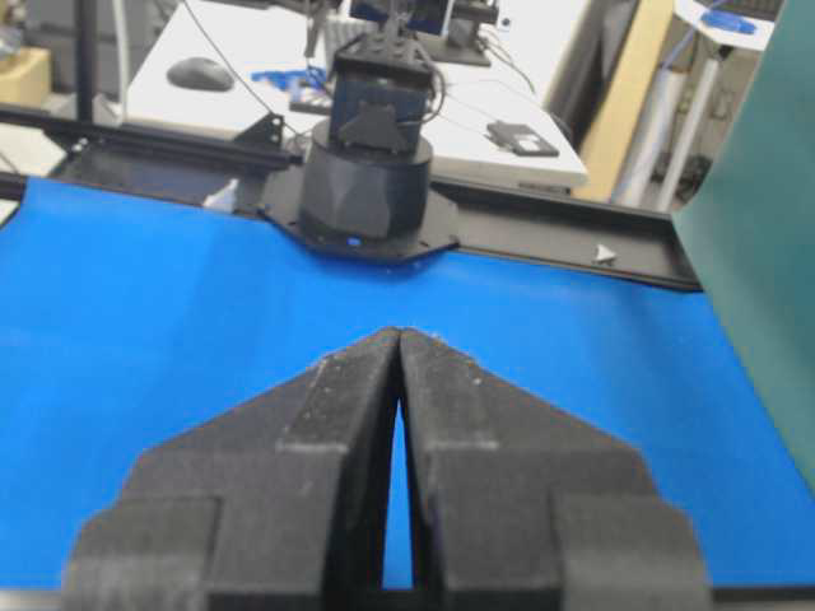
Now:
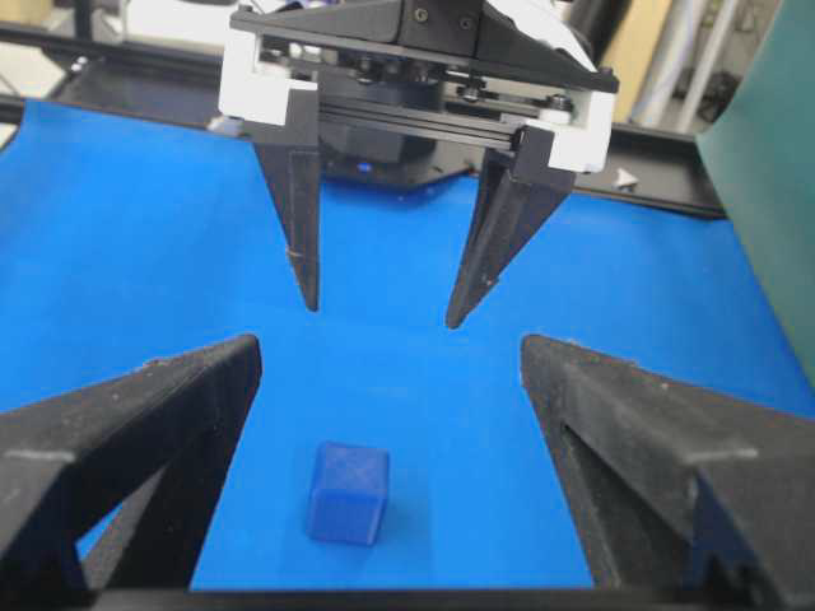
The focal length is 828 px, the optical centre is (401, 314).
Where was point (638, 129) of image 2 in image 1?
[616, 208]
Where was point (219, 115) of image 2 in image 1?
[215, 192]
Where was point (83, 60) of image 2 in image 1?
[84, 141]
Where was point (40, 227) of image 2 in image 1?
[39, 298]
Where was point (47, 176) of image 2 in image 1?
[47, 249]
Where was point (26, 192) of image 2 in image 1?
[26, 265]
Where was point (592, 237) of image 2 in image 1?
[574, 309]
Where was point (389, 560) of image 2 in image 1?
out of view
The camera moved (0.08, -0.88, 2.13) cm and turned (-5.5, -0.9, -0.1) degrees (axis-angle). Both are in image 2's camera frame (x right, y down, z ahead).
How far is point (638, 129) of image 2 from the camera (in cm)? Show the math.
In image 1: (616, 208)
Lens distortion: small
Without the rotation = (616, 208) rotated by (5.5, 0.9, 0.1) degrees = (634, 126)
Shift in x = 634 - 638 = -4 px, too small to triangulate
Depth by eye: about 98.9 cm
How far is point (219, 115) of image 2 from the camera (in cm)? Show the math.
In image 1: (215, 192)
Lens distortion: small
Without the rotation = (215, 192) rotated by (5.5, 0.9, 0.1) degrees = (226, 110)
Shift in x = 226 - 219 = 7 px, too small to triangulate
Depth by eye: about 87.3 cm
